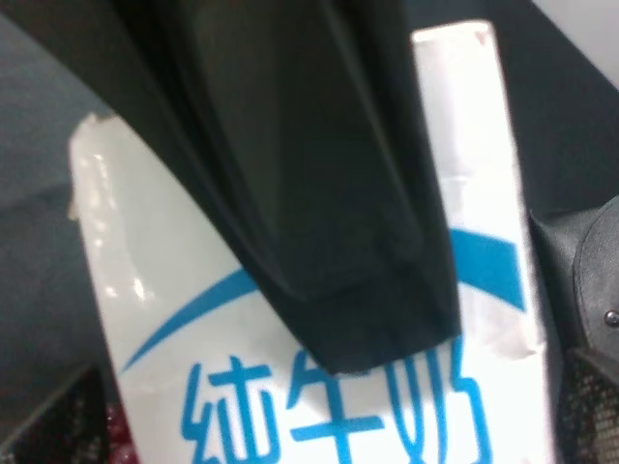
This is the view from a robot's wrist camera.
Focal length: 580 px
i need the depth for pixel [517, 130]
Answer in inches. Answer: Approximately 16.3 inches
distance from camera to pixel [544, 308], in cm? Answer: Approximately 35.5 centimeters
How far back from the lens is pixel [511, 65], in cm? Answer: Approximately 44.2 centimeters
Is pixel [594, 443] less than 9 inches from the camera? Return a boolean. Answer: True
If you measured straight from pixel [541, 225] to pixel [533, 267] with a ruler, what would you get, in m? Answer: Approximately 0.026 meters
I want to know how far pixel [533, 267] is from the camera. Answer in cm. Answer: Approximately 36.5 centimeters
